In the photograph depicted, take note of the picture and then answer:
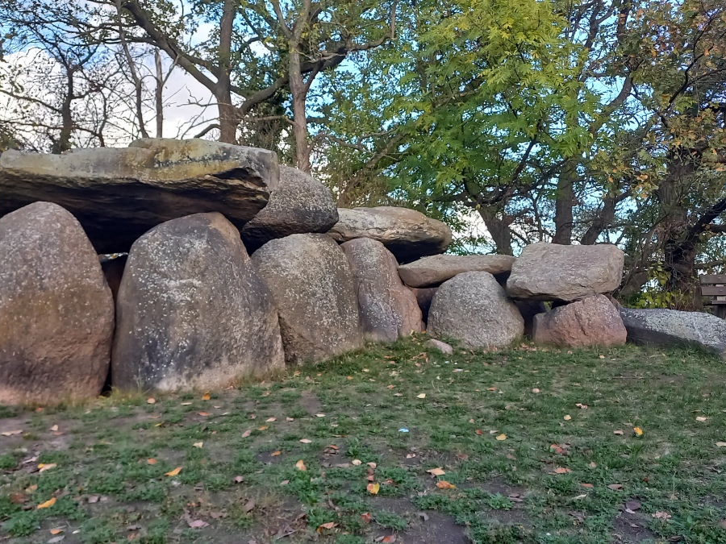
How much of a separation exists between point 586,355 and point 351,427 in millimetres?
4656

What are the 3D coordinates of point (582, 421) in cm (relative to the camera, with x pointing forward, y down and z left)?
(603, 123, -180)

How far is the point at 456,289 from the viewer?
34.5 ft

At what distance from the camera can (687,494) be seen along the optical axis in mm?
4345

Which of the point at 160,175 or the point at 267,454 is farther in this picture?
the point at 160,175

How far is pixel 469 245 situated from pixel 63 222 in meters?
11.5

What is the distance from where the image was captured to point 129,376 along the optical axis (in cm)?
699

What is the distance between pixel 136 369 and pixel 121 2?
1112cm

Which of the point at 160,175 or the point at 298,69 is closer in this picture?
the point at 160,175

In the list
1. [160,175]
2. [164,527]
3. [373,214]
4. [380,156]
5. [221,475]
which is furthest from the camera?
[380,156]

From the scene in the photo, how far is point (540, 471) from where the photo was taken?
4716 mm

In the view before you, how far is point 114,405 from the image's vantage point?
644 centimetres

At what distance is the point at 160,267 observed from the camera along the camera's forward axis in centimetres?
740

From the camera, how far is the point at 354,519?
388 cm

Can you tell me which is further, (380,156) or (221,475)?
(380,156)

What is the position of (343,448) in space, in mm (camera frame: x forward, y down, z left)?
(5145, 1262, 143)

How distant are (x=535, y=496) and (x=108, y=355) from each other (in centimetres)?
462

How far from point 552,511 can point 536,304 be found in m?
7.12

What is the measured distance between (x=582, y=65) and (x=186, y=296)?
986 cm

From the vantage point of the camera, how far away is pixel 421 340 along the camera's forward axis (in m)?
9.90

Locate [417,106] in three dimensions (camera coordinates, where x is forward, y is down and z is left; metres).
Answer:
(13.89, -3.17, -1.04)

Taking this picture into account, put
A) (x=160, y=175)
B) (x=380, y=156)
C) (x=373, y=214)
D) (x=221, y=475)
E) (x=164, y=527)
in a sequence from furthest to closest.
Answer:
(x=380, y=156)
(x=373, y=214)
(x=160, y=175)
(x=221, y=475)
(x=164, y=527)

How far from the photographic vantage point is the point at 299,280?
8829 mm
